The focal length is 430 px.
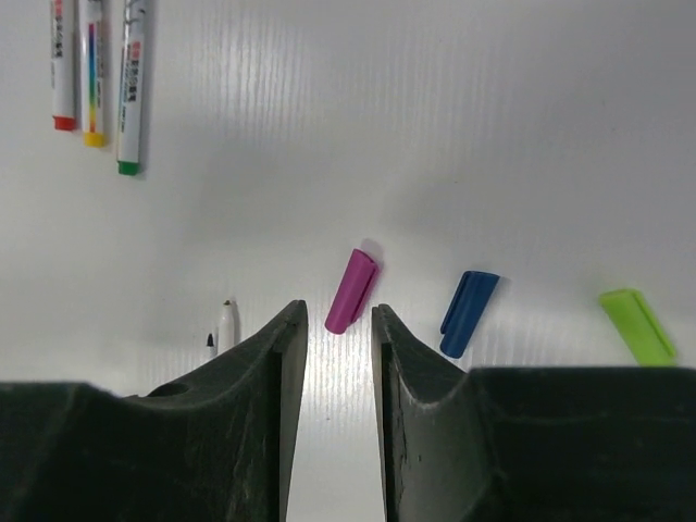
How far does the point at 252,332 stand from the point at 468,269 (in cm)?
11.7

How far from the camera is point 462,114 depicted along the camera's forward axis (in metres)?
0.181

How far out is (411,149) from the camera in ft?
0.621

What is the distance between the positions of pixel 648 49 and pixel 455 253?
0.105 metres

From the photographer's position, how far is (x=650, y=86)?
0.522 ft

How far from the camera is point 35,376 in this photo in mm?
287

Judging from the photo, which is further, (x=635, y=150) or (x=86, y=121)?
(x=86, y=121)

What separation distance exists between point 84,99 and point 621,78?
0.849ft

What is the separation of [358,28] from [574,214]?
12.3cm

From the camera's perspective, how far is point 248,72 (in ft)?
0.679

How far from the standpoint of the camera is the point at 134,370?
260 millimetres

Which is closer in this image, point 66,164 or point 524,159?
point 524,159

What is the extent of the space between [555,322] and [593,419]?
6.31 inches

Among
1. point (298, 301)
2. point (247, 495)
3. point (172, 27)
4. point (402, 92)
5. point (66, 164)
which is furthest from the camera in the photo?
point (66, 164)

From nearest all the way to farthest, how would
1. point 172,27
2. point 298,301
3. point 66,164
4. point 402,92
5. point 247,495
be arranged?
1. point 247,495
2. point 298,301
3. point 402,92
4. point 172,27
5. point 66,164

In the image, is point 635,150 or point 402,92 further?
point 402,92

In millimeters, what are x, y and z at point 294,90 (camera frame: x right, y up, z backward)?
(-29, 79, -202)

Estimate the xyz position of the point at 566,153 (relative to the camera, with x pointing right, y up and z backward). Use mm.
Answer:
(85, 42, -171)

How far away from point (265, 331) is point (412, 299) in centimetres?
10.0

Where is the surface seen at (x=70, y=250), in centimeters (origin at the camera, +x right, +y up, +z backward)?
(-17.6, 0.4, -26.0)

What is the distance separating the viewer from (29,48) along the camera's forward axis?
24.5cm

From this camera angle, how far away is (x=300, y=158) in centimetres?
20.6

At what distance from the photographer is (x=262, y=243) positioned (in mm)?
219
